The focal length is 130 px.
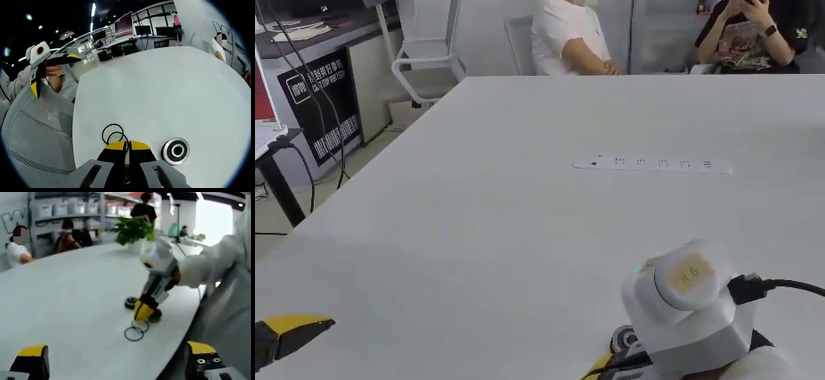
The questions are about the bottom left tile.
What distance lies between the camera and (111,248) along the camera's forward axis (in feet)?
3.86

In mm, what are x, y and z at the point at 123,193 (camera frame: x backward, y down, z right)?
(-3023, -2752, 17)

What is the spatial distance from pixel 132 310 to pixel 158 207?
5.10m

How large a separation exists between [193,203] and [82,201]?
4.19 meters

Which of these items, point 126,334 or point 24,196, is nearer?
point 126,334

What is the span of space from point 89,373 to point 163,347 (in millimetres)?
161

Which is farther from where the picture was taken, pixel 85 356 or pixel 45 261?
pixel 45 261

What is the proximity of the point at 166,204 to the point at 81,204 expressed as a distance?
390.5 cm

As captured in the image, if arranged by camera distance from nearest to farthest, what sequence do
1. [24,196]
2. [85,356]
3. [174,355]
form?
1. [85,356]
2. [174,355]
3. [24,196]

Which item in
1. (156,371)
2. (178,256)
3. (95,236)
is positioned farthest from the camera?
(95,236)

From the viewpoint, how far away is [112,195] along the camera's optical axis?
230.3 cm

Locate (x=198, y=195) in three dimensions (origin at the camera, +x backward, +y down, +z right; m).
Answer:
(-3.123, -3.237, 2.754)

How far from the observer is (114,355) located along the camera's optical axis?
0.22 m

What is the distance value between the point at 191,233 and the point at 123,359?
5.30 metres

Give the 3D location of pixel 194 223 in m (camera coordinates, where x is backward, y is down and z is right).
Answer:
(-4.013, -2.462, 2.784)

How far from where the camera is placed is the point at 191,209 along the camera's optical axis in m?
3.85

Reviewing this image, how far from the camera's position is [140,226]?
2.851ft

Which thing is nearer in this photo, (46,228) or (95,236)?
(46,228)

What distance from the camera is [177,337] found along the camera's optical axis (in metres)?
0.27

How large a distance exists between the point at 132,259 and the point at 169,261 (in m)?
0.59

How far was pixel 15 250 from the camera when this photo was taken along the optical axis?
35.48 inches

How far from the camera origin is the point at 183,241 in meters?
2.62

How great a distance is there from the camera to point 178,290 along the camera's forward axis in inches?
18.59
